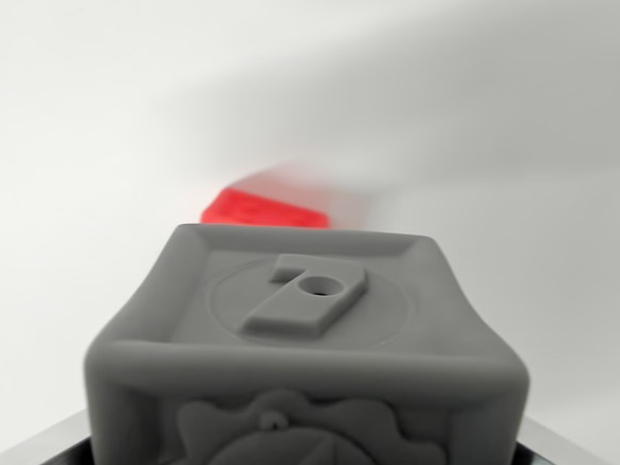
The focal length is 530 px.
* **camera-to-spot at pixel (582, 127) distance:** 253 mm
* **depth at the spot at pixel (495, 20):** 241 mm
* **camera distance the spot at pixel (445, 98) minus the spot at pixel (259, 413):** 179 mm
